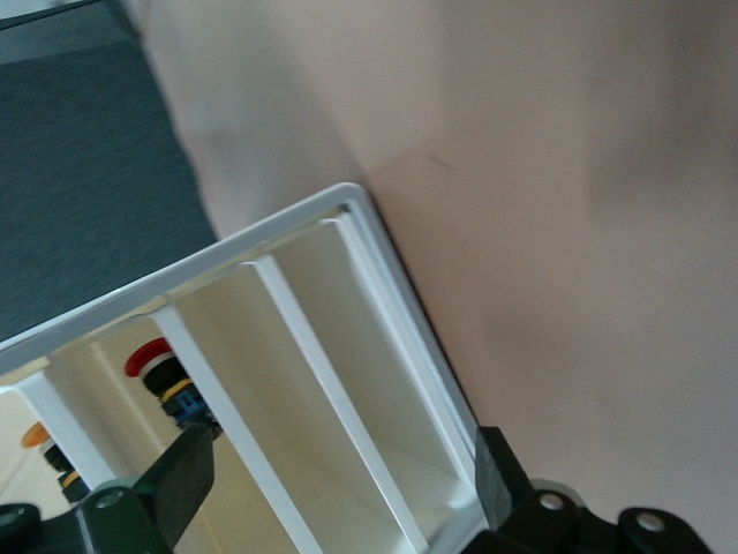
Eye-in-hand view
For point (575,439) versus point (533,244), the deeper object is point (575,439).
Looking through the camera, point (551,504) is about one hundred two millimetres away.
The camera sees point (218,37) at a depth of three hundred ninety-three millimetres.
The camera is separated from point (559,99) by one hundred eighty-three millimetres.
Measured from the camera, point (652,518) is ninety-five millimetres away.
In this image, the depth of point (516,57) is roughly one hundred eighty-nine millimetres.
